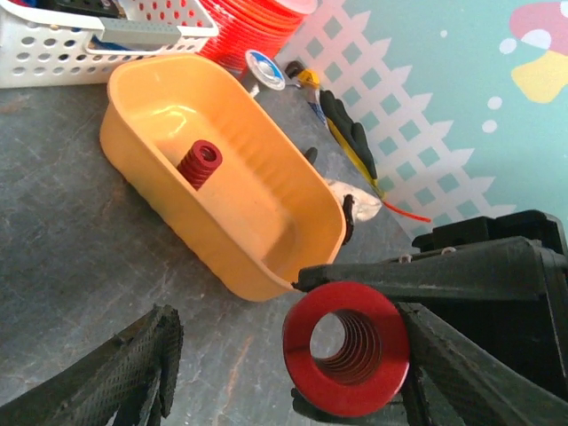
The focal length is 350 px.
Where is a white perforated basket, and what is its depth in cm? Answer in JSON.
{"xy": [48, 49], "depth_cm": 25.1}
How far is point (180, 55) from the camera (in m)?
0.327
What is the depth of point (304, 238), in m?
0.403
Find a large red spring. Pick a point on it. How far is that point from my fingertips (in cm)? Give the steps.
Where the fingertips would meet: pixel (292, 338), depth ≈ 9.5 cm
Large red spring: pixel (201, 160), depth ≈ 29.0 cm
Ahead = object depth - fingertip depth = 29.0 - 9.5 = 19.5 cm
Right of the fingertips ≈ -7.4 cm
Down from the fingertips ≈ -8.1 cm
Distance = √(ahead² + right² + down²) = √(19.5² + (-7.4)² + (-8.1)²) = 22.4 cm
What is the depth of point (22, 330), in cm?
20.3
